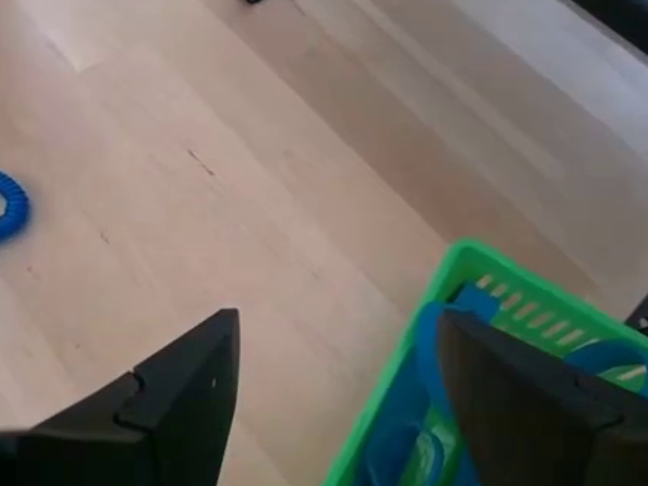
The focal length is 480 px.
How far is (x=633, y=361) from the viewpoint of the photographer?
0.630ft

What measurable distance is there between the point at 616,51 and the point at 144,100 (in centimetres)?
31.4

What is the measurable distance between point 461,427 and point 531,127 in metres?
0.255

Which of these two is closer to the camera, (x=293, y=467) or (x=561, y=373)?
(x=561, y=373)

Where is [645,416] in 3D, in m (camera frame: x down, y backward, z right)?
(0.022, -0.064, 0.041)

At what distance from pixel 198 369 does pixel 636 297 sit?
0.270 meters

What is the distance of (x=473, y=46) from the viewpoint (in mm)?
326

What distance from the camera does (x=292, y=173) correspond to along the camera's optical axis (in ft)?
0.882

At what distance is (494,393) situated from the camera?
84mm

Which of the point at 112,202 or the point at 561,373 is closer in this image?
the point at 561,373

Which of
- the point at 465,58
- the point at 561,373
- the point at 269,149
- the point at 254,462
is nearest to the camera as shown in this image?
the point at 561,373

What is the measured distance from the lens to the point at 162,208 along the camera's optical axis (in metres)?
0.250

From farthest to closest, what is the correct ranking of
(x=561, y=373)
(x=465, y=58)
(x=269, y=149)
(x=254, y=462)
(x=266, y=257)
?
1. (x=465, y=58)
2. (x=269, y=149)
3. (x=266, y=257)
4. (x=254, y=462)
5. (x=561, y=373)

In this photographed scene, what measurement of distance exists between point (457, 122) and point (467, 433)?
23.9 cm

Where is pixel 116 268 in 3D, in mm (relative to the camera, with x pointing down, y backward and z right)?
(12, -234, -103)

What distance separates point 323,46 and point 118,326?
0.209 meters

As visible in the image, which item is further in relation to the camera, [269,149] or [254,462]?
[269,149]

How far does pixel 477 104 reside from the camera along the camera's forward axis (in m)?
0.307

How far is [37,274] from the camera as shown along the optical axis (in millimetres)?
227

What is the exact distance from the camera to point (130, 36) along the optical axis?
0.293 meters

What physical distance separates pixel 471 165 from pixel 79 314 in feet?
0.741

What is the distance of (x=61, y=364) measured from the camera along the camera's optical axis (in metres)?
0.212

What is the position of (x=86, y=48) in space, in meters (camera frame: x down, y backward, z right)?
(-0.118, -0.286, -0.144)
